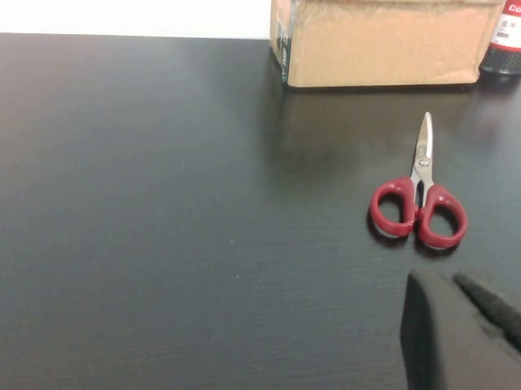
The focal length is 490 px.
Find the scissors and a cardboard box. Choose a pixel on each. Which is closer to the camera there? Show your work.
Scissors: at (436, 197), depth ~ 34.6 cm
Cardboard box: at (328, 42), depth ~ 44.5 cm
Depths: 34.6 < 44.5
Answer: scissors
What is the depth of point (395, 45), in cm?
45.9
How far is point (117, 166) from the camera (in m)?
0.359
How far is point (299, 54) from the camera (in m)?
0.448
